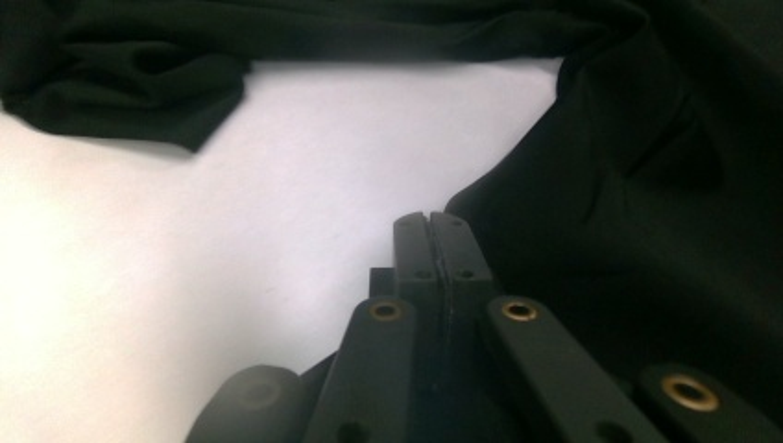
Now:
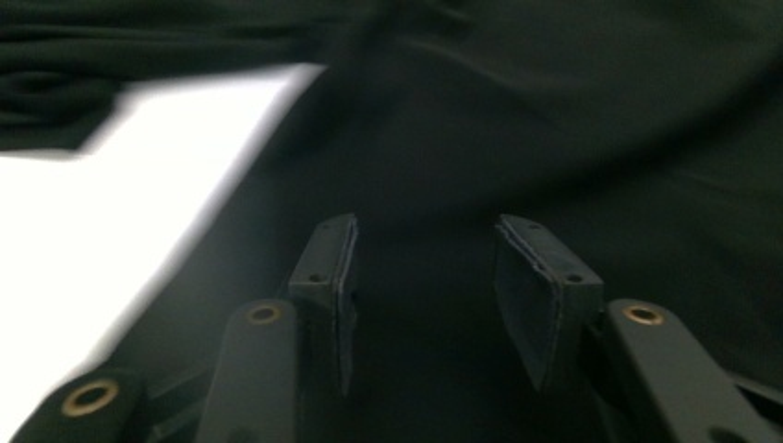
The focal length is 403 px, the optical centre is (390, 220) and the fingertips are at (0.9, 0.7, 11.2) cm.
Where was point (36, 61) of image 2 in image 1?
[147, 27]
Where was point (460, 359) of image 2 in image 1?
out of view
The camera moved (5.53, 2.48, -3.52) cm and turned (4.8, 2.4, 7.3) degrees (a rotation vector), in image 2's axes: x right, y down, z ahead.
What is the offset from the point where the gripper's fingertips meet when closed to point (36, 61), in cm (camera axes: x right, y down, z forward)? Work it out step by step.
In image 1: (147, 27)
Lens distortion: small
With the camera's turn undone = (147, 27) rotated by (-4.8, -2.4, -7.3) degrees = (111, 95)
Parallax in x = 111 - 36 = 75 px
Pixels from centre = 111 - 390 = -279 px
Depth = (focal length * move right - pixels from centre * move ahead) / parallax = (403 * 5.53 - (-279) * (-3.52)) / 75 = (2228.59 - 982.08) / 75 = 1246.51 / 75 = 16.6 cm
Right of the camera ~ -14.7 cm
Down from the camera ~ -6.7 cm
Offset = (right, down, depth) - fingertips = (-14.7, -6.7, 16.6) - (0.9, 0.7, 11.2) = (-15.6, -7.4, 5.4) cm
Between the fingers? no
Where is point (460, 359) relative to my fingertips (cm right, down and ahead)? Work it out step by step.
In image 1: out of view, so can't triangulate
Estimated depth ~ 10.8 cm
Right of the camera = (x - centre x) * depth / focal length = (460 - 390) * 10.8 / 403 = 1.9 cm
Down from the camera = (y - centre y) * depth / focal length = (359 - 220) * 10.8 / 403 = 3.7 cm
Offset = (right, down, depth) - fingertips = (1.9, 3.7, 10.8) - (0.9, 0.7, 11.2) = (1.0, 3.0, -0.4) cm
Between the fingers? no
